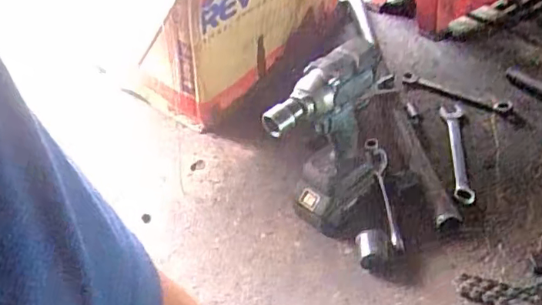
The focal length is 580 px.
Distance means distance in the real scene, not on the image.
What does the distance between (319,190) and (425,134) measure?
27.1cm

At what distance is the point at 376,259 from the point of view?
79.2 cm

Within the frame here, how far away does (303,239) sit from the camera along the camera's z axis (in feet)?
2.835

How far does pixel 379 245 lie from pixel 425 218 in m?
0.092

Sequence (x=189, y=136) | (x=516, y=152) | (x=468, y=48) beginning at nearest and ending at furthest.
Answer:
(x=516, y=152) < (x=189, y=136) < (x=468, y=48)

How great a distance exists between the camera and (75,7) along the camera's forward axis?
3.325 ft

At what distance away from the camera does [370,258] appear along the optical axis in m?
0.790

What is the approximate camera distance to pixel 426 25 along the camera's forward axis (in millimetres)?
1254

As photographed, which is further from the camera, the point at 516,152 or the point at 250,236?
the point at 516,152

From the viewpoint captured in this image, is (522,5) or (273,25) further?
(522,5)

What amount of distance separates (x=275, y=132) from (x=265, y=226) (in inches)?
8.75

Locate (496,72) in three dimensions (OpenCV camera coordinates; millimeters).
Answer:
(451, -161, 1161)

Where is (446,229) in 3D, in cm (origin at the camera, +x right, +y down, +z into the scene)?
(25.4, 11.1, 84.0)

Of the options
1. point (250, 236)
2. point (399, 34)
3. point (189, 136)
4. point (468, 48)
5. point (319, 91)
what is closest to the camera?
point (319, 91)

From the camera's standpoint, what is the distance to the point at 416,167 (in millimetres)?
903

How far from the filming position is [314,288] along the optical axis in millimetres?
789

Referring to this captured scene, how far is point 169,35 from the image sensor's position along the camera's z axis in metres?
0.878

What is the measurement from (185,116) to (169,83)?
0.074 m

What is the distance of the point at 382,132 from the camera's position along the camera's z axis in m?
0.947

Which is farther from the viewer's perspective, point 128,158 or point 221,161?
point 128,158

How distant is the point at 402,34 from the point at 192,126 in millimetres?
553

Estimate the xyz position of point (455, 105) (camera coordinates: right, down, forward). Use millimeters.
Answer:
(336, -86, 1056)

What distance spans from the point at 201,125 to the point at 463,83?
53.6 cm
